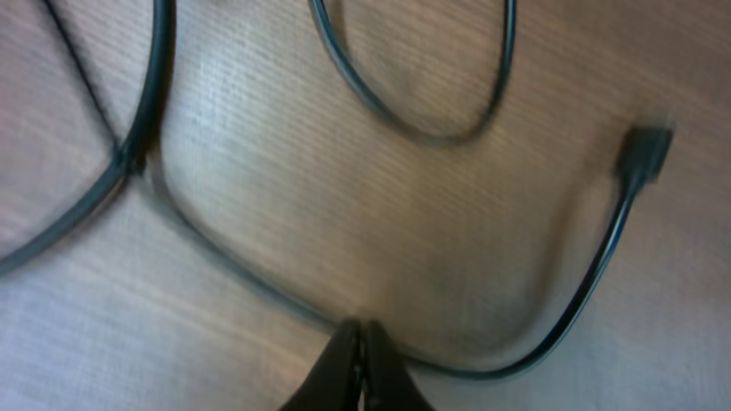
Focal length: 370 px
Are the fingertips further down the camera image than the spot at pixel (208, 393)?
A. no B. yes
A. no
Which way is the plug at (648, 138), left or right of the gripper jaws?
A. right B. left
A. right
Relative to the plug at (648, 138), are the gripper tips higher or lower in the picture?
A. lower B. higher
A. lower
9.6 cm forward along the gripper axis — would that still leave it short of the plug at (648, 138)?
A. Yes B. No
B. No
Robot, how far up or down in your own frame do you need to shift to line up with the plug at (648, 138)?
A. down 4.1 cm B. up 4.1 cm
B. up 4.1 cm
